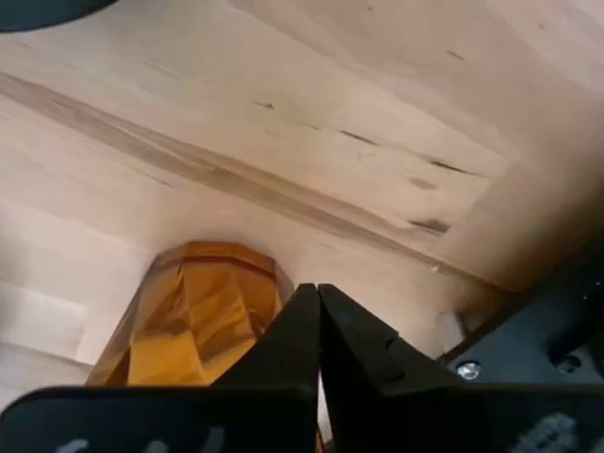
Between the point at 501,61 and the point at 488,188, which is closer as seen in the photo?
the point at 501,61

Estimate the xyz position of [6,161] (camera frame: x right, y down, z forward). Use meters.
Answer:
(-0.098, -0.022, 0.130)

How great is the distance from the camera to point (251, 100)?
0.400 ft

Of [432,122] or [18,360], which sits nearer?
[432,122]

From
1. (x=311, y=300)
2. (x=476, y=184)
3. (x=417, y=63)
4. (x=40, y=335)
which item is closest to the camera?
(x=311, y=300)

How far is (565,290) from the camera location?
14.7cm

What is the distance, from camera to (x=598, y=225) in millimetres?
158

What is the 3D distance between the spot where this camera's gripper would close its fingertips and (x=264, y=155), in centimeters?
5.2

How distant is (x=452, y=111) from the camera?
12.7 cm

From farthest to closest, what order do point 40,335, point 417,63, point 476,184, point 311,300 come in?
1. point 40,335
2. point 476,184
3. point 417,63
4. point 311,300

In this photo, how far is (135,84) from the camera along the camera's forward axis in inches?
4.61

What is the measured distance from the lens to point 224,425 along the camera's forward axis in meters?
0.035

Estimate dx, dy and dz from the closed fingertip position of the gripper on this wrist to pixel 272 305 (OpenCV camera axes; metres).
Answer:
(-0.016, 0.008, 0.031)

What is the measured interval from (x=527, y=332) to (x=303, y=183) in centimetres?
10.4

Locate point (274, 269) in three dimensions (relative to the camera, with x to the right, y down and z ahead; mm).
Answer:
(-11, 17, 159)

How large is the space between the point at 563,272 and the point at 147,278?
148 millimetres

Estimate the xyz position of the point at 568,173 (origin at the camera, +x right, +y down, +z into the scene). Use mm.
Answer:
(91, -18, 143)

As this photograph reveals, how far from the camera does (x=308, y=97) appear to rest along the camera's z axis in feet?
0.401

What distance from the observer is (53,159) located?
0.131 m

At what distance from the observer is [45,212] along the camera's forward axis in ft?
0.469

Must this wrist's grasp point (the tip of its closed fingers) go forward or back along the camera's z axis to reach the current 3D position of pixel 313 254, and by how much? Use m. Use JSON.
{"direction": "forward", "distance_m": 0.052}

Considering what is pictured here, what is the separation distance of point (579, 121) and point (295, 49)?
3.62 inches

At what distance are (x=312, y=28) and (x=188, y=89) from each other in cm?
4.0

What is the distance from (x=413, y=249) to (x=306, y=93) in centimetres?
7.6

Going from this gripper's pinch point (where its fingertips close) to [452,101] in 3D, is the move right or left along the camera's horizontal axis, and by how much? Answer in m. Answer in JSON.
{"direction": "right", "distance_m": 0.040}

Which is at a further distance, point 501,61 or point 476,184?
point 476,184
